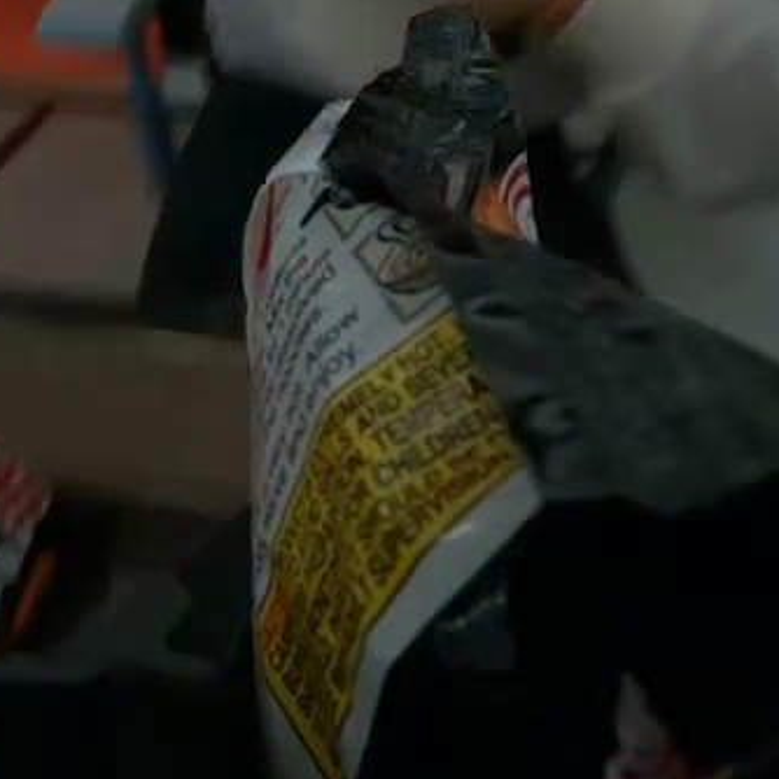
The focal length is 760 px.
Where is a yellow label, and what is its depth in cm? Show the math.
Pixel: (411, 451)
Opposite edges: (278, 698), (467, 353)
Apparent size = sqrt((467 - 278)^2 + (698 - 353)^2) = 393 px
Actual size: about 3.4 cm
Distance = focal length * actual size / apparent size = 760 * 3.4 / 393 = 6.6 cm
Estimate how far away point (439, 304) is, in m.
0.068
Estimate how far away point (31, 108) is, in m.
1.981
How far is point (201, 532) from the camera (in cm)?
21.7
